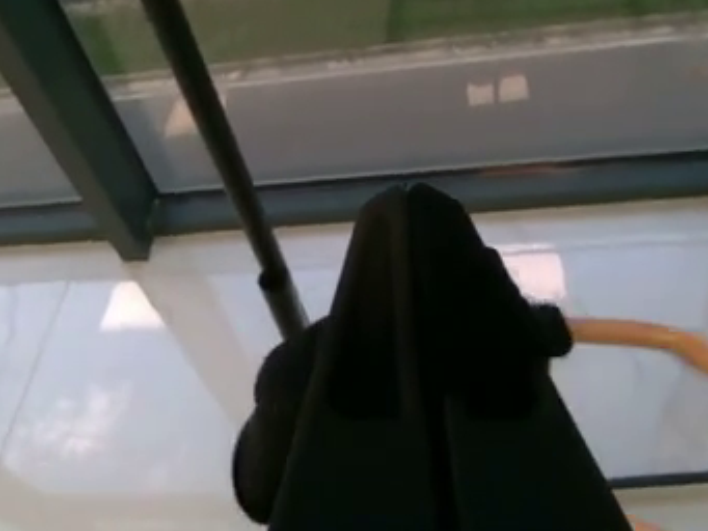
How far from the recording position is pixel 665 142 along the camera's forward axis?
155.2cm

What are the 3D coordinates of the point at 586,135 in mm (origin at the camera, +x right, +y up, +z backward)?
(527, 295, -1536)

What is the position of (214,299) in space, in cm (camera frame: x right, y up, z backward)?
(-31.3, -7.7, -151.8)

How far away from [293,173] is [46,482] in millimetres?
839

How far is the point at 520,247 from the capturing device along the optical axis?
1516mm

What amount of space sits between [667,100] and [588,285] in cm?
44.3

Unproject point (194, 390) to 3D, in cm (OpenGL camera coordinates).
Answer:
(-32.6, -25.5, -138.8)

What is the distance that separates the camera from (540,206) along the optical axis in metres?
1.579

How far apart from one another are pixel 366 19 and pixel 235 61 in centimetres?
28.8

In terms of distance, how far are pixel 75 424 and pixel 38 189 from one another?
0.624 meters

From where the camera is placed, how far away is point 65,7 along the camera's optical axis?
4.223 feet

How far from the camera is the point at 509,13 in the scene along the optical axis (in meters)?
1.297

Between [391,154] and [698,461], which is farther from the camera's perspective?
[391,154]

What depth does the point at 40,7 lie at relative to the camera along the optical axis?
1.206 meters

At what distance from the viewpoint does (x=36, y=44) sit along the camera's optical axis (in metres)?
1.204

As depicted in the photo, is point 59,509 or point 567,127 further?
point 567,127

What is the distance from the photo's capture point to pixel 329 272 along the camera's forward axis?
1.515m

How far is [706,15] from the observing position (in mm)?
1305

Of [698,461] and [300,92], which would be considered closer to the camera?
[698,461]

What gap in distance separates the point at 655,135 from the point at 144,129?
1165 millimetres

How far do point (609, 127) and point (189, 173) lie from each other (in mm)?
984
